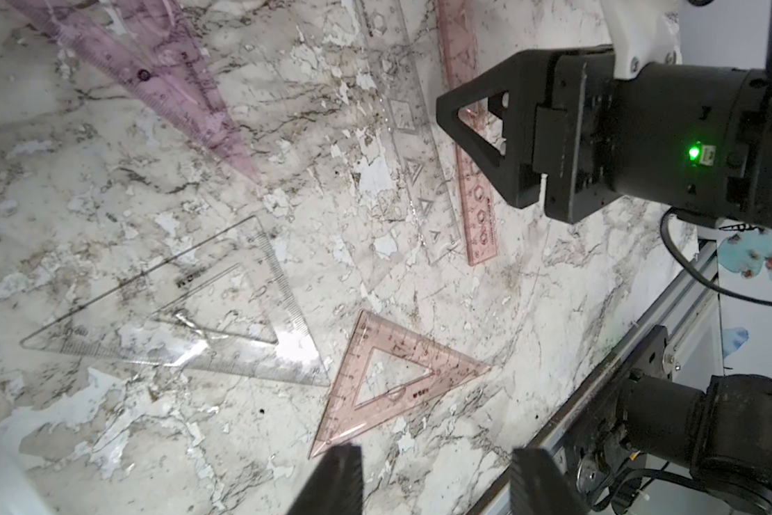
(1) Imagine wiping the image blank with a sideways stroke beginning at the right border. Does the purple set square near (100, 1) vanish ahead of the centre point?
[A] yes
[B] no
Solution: [B]
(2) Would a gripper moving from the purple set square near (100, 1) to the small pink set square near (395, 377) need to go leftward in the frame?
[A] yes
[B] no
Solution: [B]
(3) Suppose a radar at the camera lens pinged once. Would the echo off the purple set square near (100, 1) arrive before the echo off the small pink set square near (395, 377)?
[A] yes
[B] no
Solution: [A]
